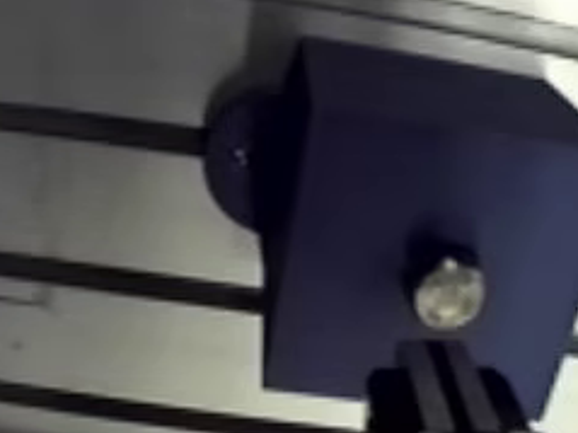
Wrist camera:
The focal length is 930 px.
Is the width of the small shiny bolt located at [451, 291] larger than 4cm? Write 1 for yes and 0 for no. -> 0
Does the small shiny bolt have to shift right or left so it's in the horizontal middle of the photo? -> Left.
